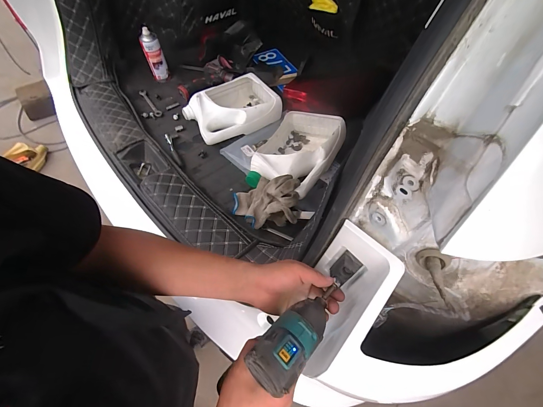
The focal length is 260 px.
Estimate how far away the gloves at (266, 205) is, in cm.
70.0
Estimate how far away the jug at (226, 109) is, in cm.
91.8
